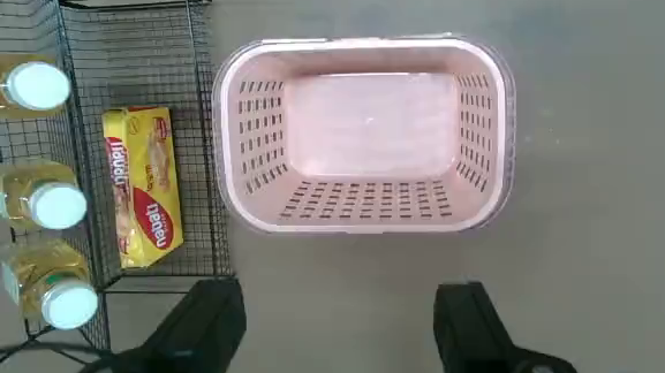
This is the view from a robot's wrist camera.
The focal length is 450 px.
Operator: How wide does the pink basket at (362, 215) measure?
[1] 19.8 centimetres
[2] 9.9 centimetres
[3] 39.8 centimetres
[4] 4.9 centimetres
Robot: 1
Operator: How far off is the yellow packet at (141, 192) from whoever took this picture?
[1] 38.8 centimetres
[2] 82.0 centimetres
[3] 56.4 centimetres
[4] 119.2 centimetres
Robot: 3
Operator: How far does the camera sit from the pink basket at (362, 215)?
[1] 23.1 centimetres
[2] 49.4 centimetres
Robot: 2
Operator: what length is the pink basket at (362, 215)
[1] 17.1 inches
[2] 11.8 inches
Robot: 2
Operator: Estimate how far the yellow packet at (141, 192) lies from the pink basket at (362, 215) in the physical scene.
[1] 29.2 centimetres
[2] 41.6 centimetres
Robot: 1
